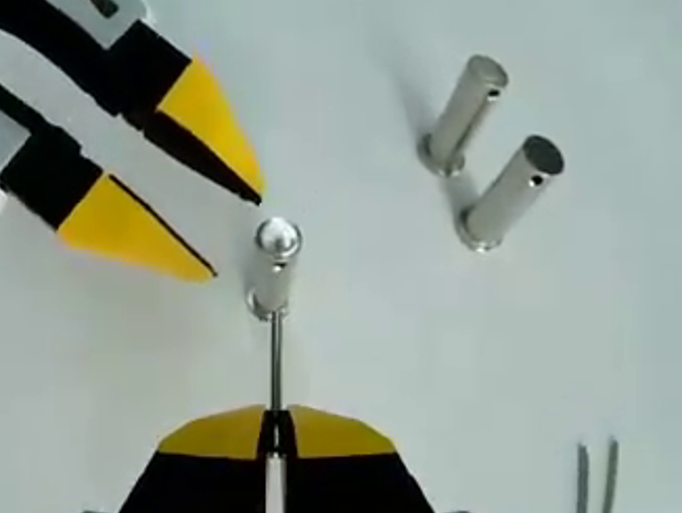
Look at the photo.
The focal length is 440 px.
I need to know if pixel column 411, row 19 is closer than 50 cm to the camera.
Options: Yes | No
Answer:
Yes
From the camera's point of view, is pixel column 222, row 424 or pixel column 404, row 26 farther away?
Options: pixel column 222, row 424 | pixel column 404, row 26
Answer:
pixel column 404, row 26
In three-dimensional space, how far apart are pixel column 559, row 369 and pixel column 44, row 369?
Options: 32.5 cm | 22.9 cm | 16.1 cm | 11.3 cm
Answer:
22.9 cm
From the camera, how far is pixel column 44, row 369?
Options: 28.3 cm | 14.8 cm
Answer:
14.8 cm
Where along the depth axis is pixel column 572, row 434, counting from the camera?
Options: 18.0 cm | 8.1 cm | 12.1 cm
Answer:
18.0 cm
